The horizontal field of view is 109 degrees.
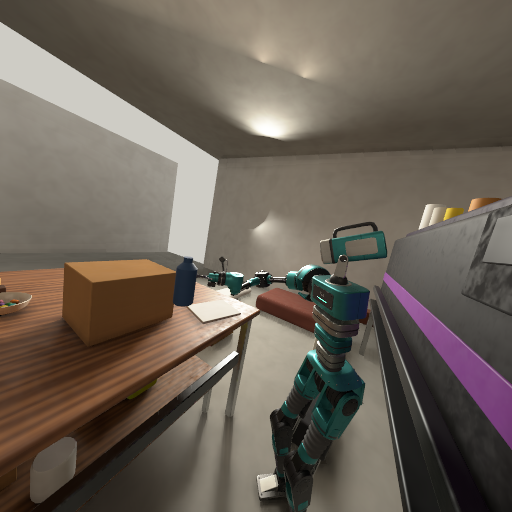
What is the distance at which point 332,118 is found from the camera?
2.71m

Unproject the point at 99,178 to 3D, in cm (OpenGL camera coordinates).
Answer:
(-411.3, 203.7, -477.0)

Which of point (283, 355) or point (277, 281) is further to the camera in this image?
point (283, 355)

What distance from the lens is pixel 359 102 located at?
7.612 ft

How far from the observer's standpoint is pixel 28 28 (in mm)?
2150

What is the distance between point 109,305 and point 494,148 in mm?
4853

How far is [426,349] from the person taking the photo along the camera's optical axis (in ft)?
2.49

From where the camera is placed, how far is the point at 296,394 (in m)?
0.92

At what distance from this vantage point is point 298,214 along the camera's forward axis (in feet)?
13.60

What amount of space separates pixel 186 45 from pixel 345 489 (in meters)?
4.03

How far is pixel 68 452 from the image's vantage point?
0.70 metres

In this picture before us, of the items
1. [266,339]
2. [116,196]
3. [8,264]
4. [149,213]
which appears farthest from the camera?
[149,213]

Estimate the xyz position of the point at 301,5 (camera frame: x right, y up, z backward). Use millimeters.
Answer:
(368, 2023, -1466)

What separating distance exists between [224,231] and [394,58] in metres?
4.33

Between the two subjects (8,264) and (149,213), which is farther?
(149,213)

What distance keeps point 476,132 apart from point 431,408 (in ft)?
12.39

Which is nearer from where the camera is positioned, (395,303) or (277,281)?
(277,281)

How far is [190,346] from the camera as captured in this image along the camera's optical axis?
802mm

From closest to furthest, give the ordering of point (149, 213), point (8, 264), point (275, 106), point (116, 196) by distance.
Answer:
1. point (275, 106)
2. point (8, 264)
3. point (116, 196)
4. point (149, 213)

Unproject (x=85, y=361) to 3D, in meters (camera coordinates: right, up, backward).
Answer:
(-0.592, -0.367, -0.631)

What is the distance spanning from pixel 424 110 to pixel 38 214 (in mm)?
7207

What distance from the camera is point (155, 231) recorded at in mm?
6358

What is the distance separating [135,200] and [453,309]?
6.91 m
